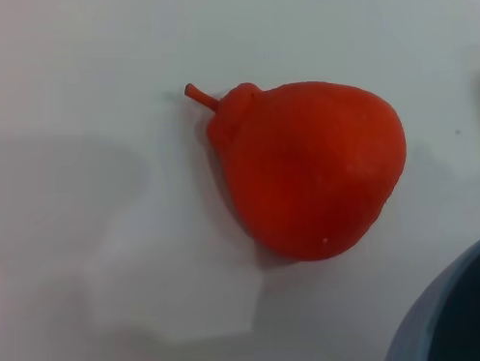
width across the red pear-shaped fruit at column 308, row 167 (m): 0.078
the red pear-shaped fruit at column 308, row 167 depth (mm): 235
